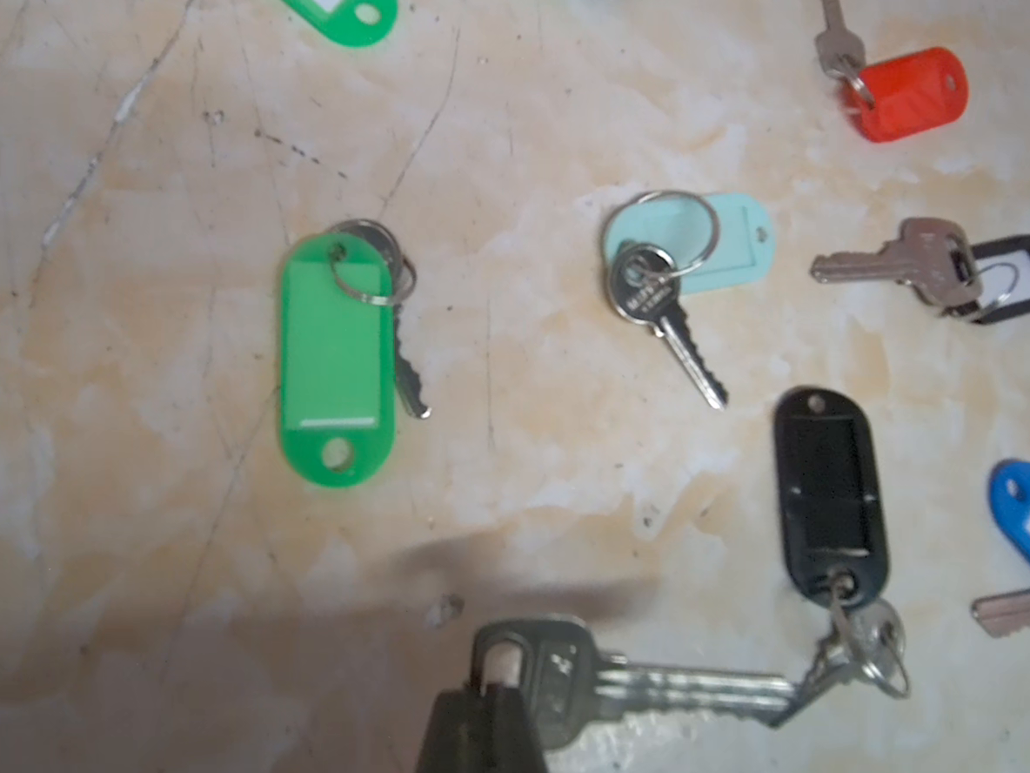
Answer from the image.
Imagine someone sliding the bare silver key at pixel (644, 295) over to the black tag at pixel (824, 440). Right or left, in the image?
Right.
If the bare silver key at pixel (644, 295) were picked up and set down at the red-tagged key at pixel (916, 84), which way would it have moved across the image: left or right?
Right.
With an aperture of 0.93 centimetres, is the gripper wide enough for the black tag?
No.
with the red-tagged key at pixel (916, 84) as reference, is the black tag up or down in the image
Down.
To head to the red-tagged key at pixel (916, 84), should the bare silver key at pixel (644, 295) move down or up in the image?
Up.
